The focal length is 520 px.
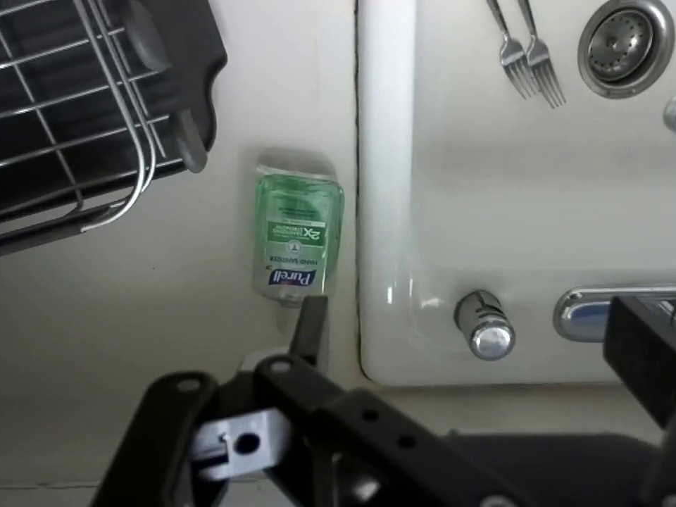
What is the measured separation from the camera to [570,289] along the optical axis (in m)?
0.475

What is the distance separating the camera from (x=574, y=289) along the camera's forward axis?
474 millimetres

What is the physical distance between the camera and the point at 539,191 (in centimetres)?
50.4

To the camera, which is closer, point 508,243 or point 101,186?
point 101,186

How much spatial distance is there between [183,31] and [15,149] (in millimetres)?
151

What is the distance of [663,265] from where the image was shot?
47.1 cm

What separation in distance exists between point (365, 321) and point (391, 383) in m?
0.072

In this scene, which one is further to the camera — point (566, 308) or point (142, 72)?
point (566, 308)

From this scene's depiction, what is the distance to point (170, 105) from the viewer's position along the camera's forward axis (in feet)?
1.230

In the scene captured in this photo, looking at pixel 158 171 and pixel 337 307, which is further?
pixel 337 307

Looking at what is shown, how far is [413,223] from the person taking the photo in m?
0.455

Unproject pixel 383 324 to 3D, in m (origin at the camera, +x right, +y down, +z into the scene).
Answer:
(0.043, 0.066, 0.480)

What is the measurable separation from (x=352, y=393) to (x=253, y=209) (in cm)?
37.1

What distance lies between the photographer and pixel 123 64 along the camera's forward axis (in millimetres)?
364

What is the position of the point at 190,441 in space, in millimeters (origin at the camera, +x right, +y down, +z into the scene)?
(-27, 34, 95)

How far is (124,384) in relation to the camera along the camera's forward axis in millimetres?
517

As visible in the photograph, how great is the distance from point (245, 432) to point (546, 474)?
0.063 m

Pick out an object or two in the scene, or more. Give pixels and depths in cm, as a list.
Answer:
- bench (155,303): 49.0 cm
- sink (387,196): 44.1 cm
